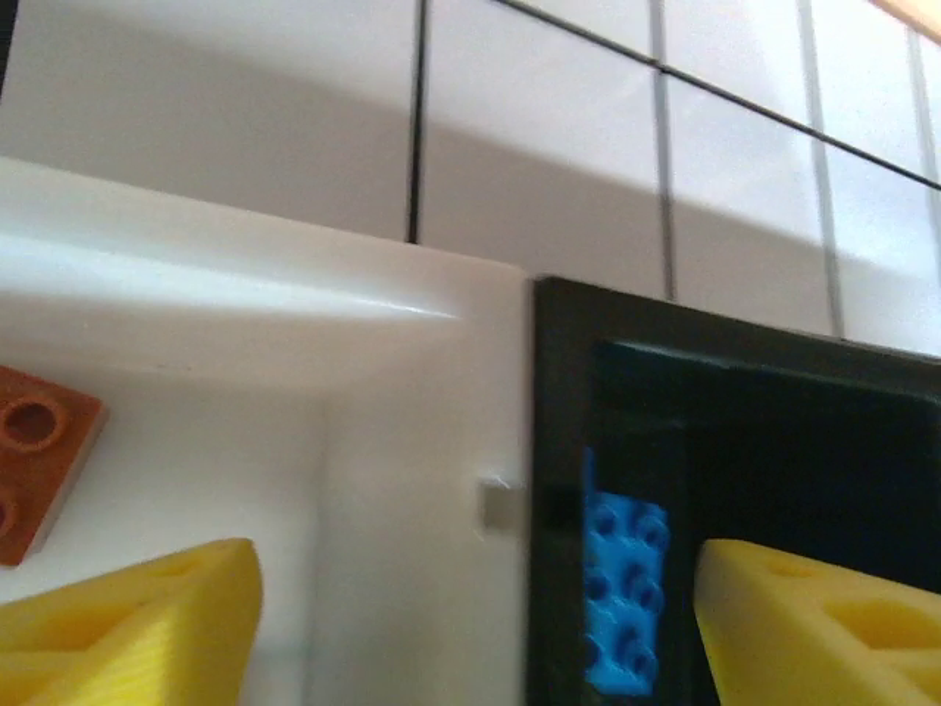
The white tray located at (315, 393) — how far ahead of the fingertips along the approach axis? Tell me briefly. -> Estimated 2.0 inches.
The orange-brown lego — how far ahead of the fingertips along the approach axis? Tell me briefly. -> Estimated 0.8 inches.
Which way and how far, horizontally and vertically, to line the fingers up with the white tray? Answer in a sentence. -> Move 1.5 inches left and 0.1 inches up to align with the white tray.
Tell me whether the orange-brown lego sits left of the fingers. True or false? -> True
